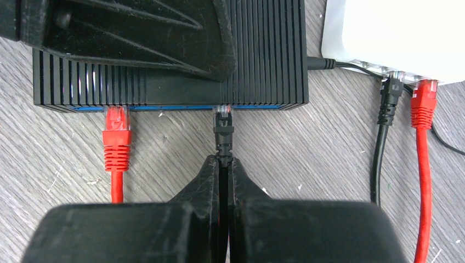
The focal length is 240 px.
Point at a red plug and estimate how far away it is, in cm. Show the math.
Location: (117, 132)
Edge pixels: (104, 154), (129, 154)
Size in pixels = 129 - 104 = 25 px
Physical size ≈ 1.3 cm
Depth = focal length × physical size / size in pixels = 240 × 1.3 / 25 = 12.5 cm
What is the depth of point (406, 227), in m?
0.180
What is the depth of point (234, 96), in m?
0.127
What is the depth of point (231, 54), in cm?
10.8
